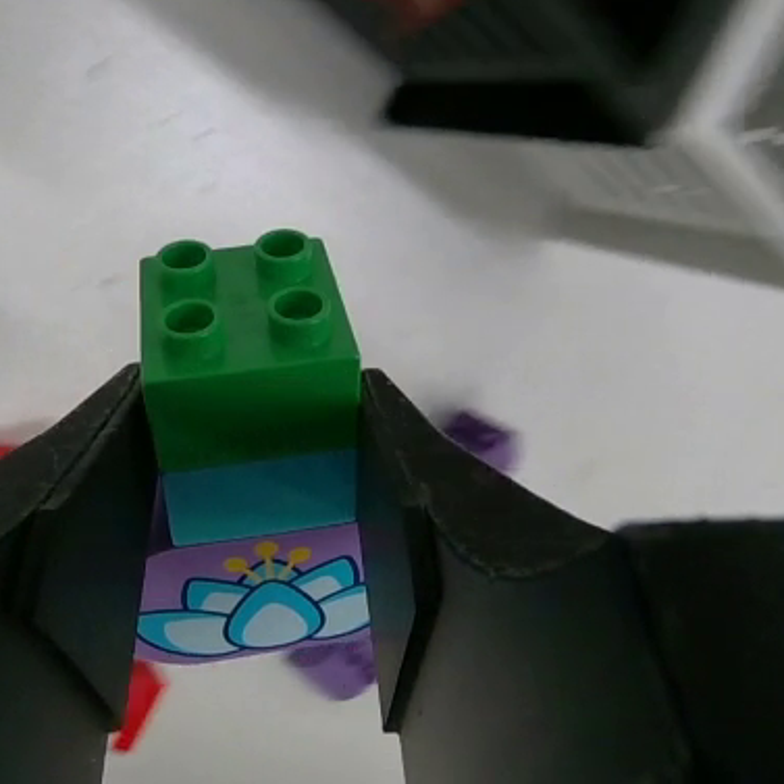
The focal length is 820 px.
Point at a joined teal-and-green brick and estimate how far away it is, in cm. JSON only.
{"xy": [248, 346], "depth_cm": 12.3}
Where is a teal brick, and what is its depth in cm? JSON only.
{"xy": [308, 491], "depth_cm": 13.4}
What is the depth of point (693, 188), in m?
0.266
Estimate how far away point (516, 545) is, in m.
0.070
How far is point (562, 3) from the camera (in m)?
0.190
